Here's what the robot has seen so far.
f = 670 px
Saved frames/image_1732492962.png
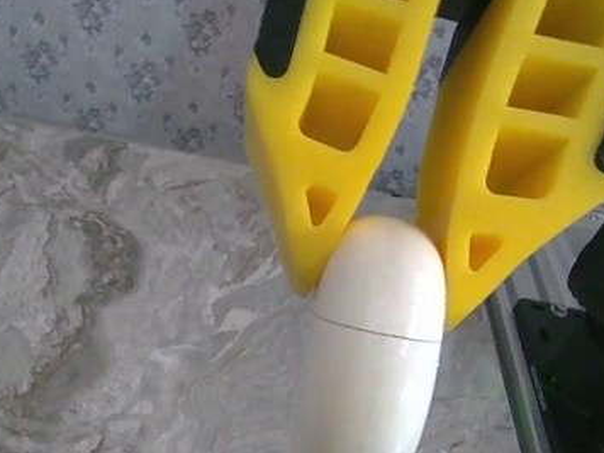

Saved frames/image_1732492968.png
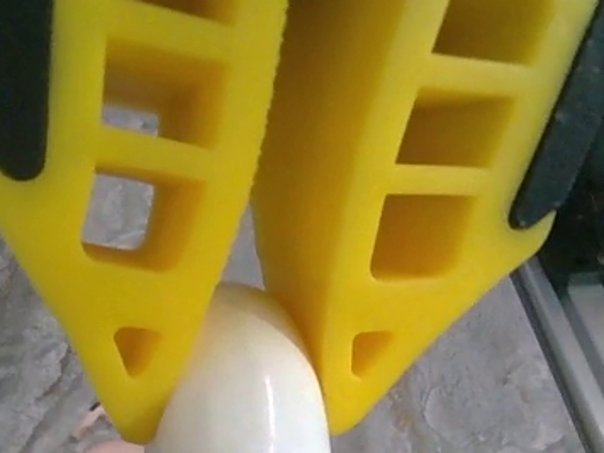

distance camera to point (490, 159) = 7 cm
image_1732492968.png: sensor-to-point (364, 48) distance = 7 cm
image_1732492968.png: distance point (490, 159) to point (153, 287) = 4 cm
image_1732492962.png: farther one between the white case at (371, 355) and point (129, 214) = point (129, 214)
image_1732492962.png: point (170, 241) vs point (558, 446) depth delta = 10 cm
